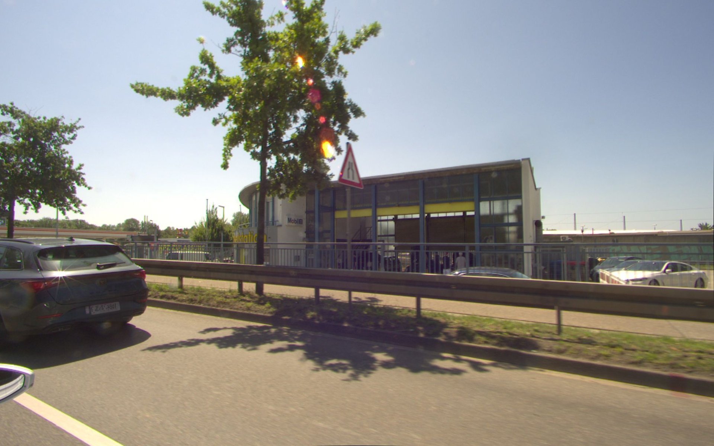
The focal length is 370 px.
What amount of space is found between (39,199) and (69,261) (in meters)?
15.1

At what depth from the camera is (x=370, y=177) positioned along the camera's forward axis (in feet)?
72.3

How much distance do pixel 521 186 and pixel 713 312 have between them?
15.9 m

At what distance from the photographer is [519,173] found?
1879 centimetres

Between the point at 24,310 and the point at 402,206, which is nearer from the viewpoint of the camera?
the point at 24,310

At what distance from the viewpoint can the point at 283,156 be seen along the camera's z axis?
8773 millimetres

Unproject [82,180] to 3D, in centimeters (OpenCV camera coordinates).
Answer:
(-1069, -186, 1418)

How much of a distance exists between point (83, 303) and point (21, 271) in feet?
3.26

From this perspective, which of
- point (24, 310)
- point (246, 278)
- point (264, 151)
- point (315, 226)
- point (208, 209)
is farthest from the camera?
point (208, 209)

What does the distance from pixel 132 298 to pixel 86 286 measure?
1.97 feet

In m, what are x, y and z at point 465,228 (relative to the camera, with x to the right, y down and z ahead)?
(8.89, -0.15, 30.18)

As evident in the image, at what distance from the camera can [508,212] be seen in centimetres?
1897

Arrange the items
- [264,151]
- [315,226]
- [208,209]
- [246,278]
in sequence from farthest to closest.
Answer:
[208,209] > [315,226] > [264,151] > [246,278]

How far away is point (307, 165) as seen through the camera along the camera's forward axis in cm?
766

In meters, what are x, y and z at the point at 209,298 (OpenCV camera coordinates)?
(-2.93, 1.31, 7.25)

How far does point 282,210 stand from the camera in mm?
23373

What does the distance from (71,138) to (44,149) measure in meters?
1.02

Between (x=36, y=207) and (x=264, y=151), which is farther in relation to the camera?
(x=36, y=207)

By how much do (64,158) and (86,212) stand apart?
2463 mm

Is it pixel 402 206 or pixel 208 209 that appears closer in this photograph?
pixel 402 206

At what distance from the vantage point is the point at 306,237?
25142 mm

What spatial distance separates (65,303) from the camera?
453 cm

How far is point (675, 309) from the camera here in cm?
394
